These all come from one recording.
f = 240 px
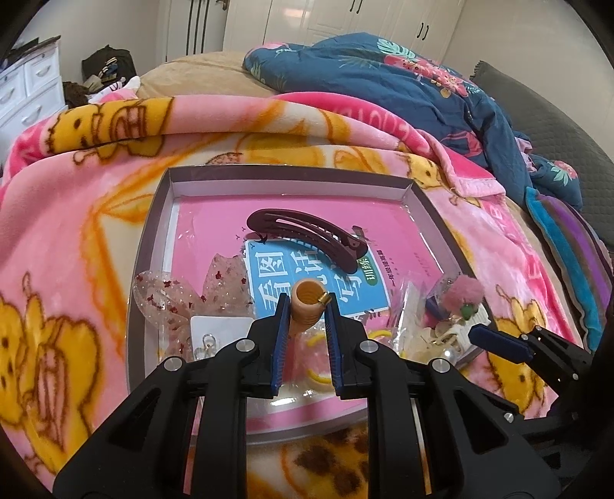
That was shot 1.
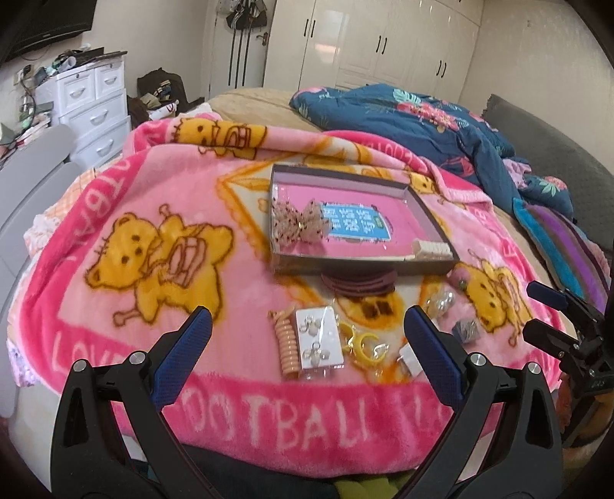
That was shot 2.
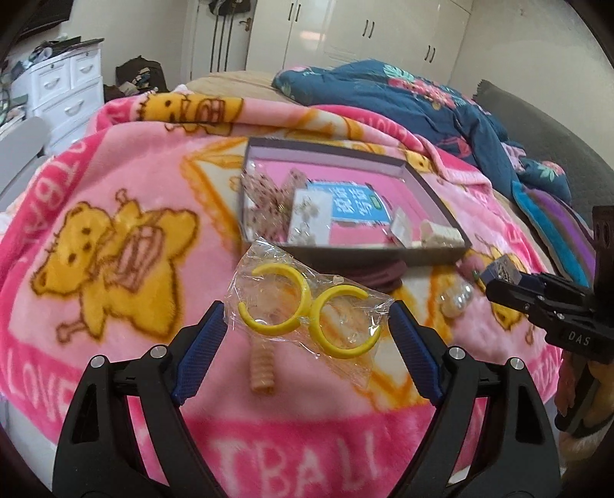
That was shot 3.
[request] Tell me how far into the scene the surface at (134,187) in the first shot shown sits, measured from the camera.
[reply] 8.4in from the camera.
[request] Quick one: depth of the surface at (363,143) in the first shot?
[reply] The surface at (363,143) in the first shot sits about 14.4in away.
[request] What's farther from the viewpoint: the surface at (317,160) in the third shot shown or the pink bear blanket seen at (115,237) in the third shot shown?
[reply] The farther one is the surface at (317,160) in the third shot shown.
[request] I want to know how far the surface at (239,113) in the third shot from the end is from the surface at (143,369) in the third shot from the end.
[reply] It comes to 12.0in.
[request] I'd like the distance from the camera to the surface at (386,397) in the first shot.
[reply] Roughly 2.2in.
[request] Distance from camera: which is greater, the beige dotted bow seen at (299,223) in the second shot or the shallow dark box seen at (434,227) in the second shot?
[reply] That's the shallow dark box.
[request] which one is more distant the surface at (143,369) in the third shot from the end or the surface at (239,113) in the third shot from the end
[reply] Looks like the surface at (239,113) in the third shot from the end.
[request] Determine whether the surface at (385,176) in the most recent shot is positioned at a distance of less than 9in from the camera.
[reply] no
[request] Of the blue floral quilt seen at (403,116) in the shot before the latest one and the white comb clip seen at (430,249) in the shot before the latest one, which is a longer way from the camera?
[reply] The blue floral quilt.
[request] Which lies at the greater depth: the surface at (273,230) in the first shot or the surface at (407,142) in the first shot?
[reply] The surface at (407,142) in the first shot.
